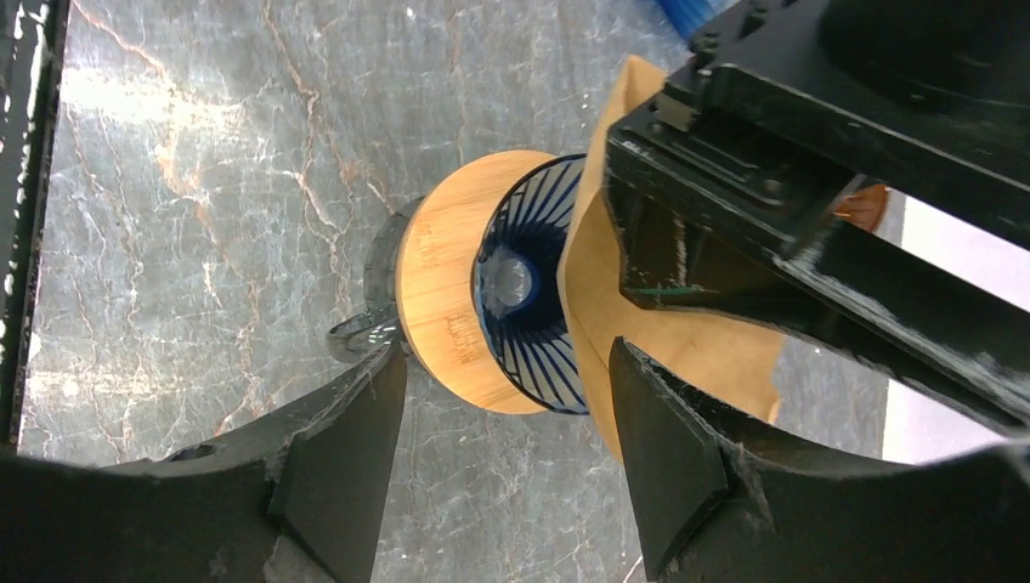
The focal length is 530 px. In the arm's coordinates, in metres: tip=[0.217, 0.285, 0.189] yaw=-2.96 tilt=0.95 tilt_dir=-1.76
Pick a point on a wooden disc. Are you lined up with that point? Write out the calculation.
Wooden disc: pixel (441, 242)
Where the gripper would land, going straight down: (425, 328)
Offset right in the image ≈ 0.008 m
Offset up in the image ≈ 0.036 m
Image right, in the arm's axes = (cos(yaw), sin(yaw)) = (cos(-2.96), sin(-2.96)) = (-0.984, -0.181)
Image up, in the arm's axes = (-sin(yaw), cos(yaw)) = (0.181, -0.984)
Move = offset right · image right + offset up · image up = 0.008 · (-0.984, -0.181) + 0.036 · (0.181, -0.984) = (-0.001, -0.037) m
Goal = tip + move = (0.217, 0.285) + (-0.001, -0.037) = (0.216, 0.248) m
Distance to move = √((-0.001)² + (-0.037)²) = 0.037 m
Lined up (within 0.02 m)? 0.037 ≥ 0.02, so no
